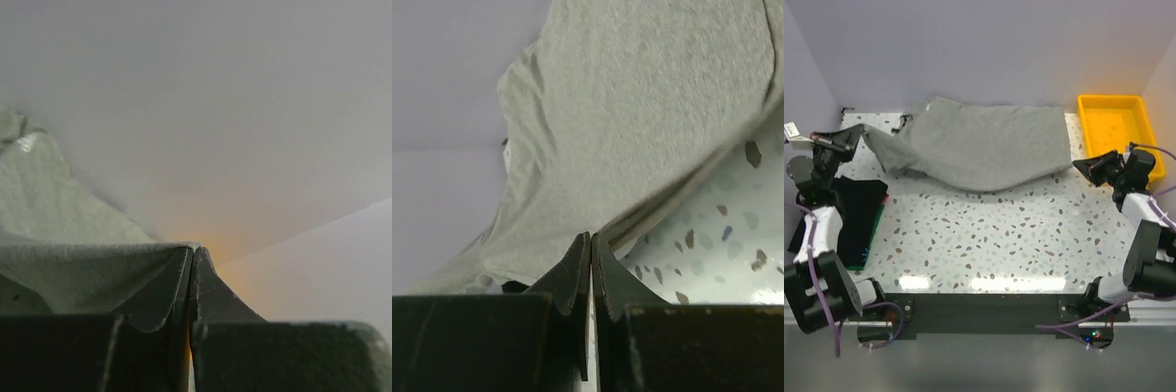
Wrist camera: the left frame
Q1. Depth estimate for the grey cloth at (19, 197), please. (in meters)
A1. That's 0.520 meters.

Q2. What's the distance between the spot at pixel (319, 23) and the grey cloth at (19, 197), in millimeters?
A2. I get 549 millimeters.

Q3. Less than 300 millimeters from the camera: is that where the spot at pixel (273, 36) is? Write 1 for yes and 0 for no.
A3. 0

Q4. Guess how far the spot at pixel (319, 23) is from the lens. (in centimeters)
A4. It's roughly 48.8 centimeters from the lens.

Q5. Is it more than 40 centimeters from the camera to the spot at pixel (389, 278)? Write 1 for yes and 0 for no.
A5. 1

